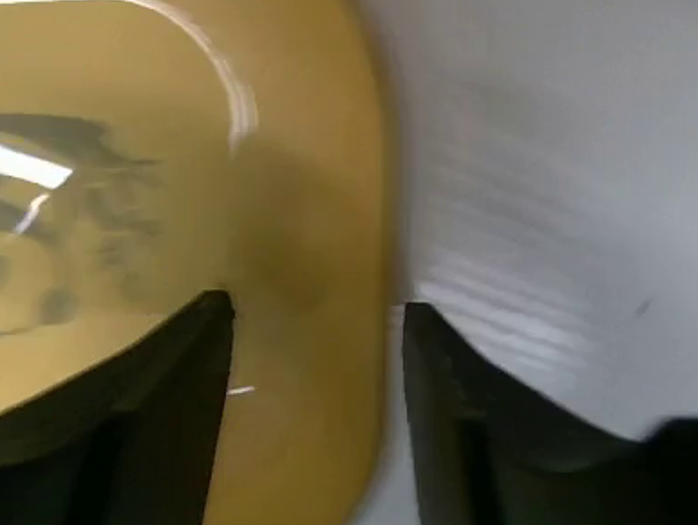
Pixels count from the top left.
Measured in 3D, the distance from pixel (178, 321) to the yellow dish at (37, 154) is 42 millimeters.
The camera is separated from pixel (176, 158) by 131 millimeters.
The yellow dish at (37, 154) has a depth from the camera of 131 millimeters.
The estimated depth of pixel (178, 321) from the camera is 124 millimeters.
